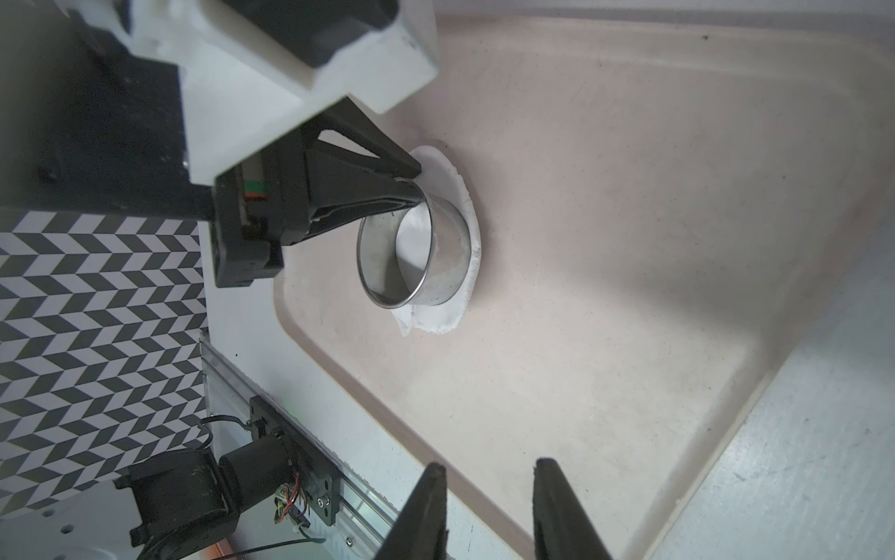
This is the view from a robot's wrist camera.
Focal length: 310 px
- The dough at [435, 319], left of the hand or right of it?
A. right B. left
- B
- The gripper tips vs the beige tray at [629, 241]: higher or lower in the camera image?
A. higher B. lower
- B
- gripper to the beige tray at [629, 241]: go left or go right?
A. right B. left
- A
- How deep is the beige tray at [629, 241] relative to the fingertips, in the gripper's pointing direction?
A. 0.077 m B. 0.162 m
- A
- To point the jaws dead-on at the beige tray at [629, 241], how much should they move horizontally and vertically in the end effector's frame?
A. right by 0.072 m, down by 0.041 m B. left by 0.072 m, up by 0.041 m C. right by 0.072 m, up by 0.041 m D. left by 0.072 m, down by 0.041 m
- C
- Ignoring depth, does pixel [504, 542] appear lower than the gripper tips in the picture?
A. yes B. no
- A
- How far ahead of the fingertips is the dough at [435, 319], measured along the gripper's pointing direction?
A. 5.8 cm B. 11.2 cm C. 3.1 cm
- B
